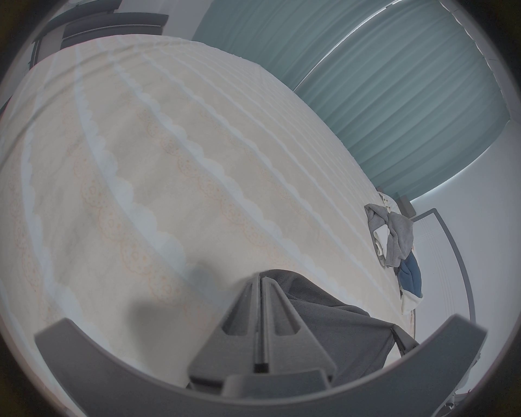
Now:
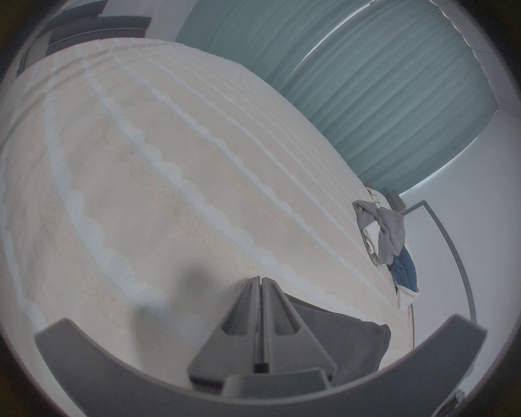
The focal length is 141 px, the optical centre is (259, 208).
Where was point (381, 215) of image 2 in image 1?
[391, 219]
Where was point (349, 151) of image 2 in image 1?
[361, 155]
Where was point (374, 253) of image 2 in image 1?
[382, 255]
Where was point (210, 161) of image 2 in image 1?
[245, 160]
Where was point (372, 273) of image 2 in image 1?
[380, 274]
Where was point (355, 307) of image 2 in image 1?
[363, 302]
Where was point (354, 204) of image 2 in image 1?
[366, 207]
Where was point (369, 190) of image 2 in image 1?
[381, 194]
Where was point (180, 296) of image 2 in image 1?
[225, 275]
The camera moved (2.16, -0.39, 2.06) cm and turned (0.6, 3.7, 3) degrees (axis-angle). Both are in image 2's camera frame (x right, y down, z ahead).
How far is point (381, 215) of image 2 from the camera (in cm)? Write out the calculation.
Same point in image 1: (391, 219)
Lens distortion: too large to triangulate
Depth: about 35.8 cm
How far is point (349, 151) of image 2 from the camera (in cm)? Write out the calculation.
Same point in image 1: (361, 155)
Lens distortion: too large to triangulate
Depth: about 121.6 cm
